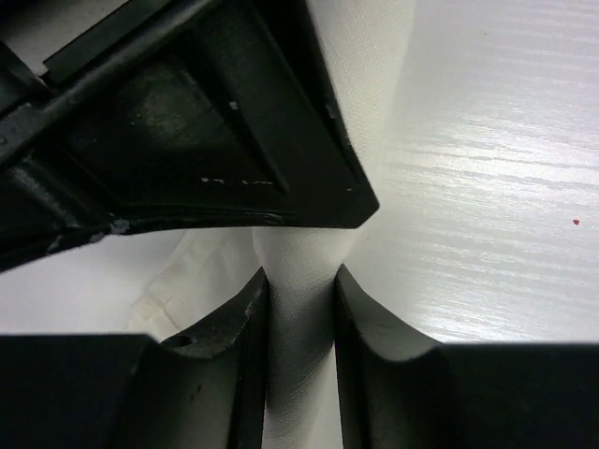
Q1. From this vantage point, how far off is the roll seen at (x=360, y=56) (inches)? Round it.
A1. ~5 inches

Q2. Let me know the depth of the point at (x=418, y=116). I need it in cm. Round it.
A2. ~14 centimetres

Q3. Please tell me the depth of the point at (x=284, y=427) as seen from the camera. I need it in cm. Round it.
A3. ~14 centimetres

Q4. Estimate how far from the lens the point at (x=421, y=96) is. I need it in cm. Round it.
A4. ~14 centimetres

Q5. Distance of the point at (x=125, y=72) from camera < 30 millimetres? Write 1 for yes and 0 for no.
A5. 0

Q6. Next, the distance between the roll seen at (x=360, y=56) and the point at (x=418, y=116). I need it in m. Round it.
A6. ~0.04 metres

